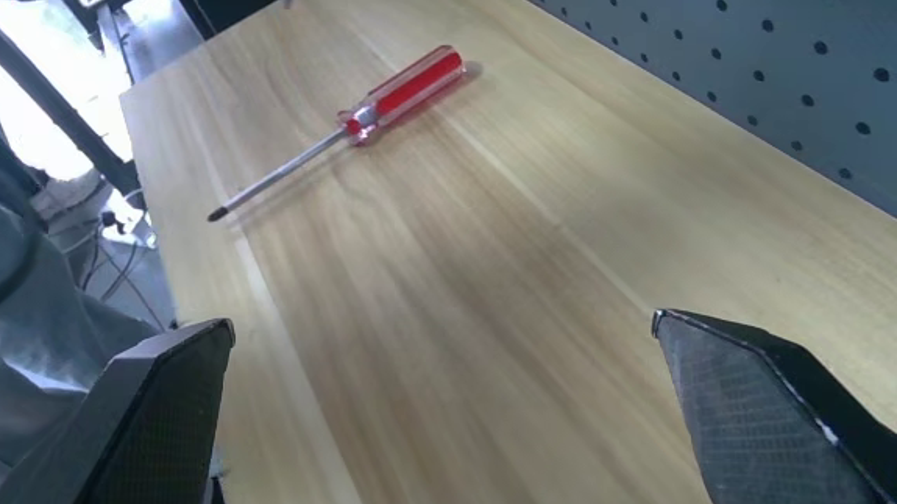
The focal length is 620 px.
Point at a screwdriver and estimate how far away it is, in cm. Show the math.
Position in the image: (434, 72)
Endpoints: (215, 221), (459, 55)
Apparent span = sqrt((459 - 215)^2 + (221 - 55)^2) = 295 px
Actual span ≈ 18.0 cm
Depth = focal length * actual span / apparent span = 620 * 18.0 / 295 = 37.8 cm
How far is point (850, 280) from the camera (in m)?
0.229
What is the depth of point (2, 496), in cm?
6.0
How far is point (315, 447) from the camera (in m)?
0.267
